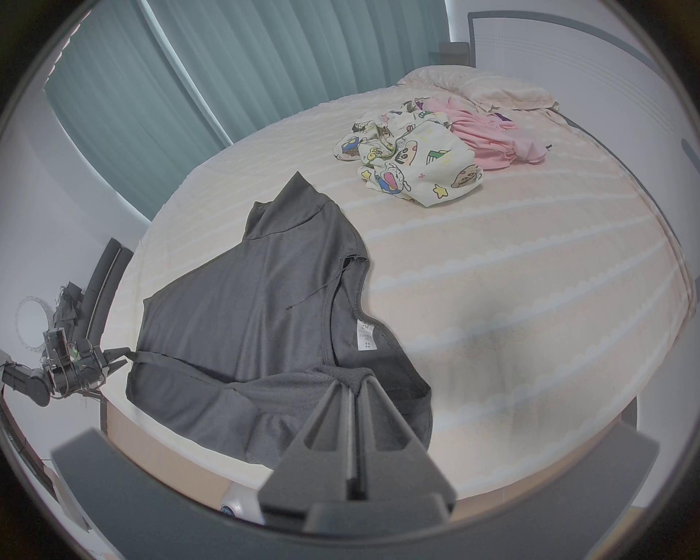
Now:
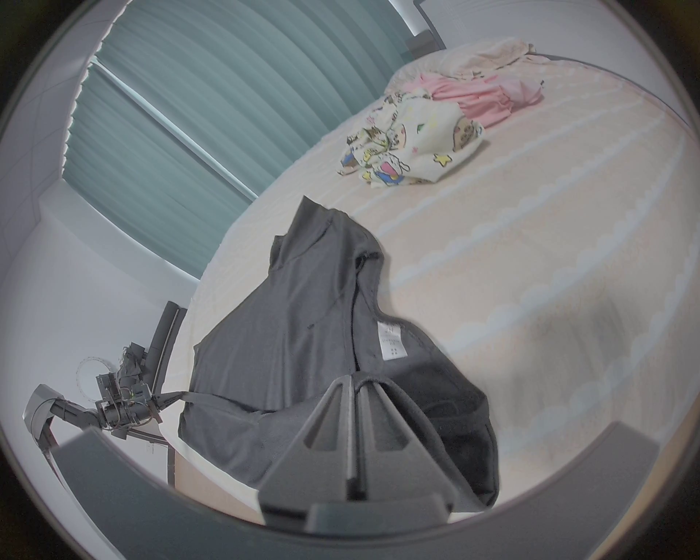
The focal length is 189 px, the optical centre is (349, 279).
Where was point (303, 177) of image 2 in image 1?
[291, 142]
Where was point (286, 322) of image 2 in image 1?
[264, 299]
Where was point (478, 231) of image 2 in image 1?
[449, 265]
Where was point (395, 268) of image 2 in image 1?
[376, 274]
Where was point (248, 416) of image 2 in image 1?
[216, 384]
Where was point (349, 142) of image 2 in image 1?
[355, 130]
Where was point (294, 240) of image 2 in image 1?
[276, 214]
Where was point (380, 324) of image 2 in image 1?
[359, 321]
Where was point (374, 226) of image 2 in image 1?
[363, 228]
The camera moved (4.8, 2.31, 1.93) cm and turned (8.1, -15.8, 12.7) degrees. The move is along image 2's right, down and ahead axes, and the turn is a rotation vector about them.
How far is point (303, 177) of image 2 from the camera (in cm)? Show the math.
Match in image 1: (291, 142)
Lens distortion: too large to triangulate
Estimated depth ≈ 64.8 cm
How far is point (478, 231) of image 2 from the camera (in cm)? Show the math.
Match in image 1: (449, 265)
Lens distortion: too large to triangulate
Estimated depth ≈ 15.4 cm
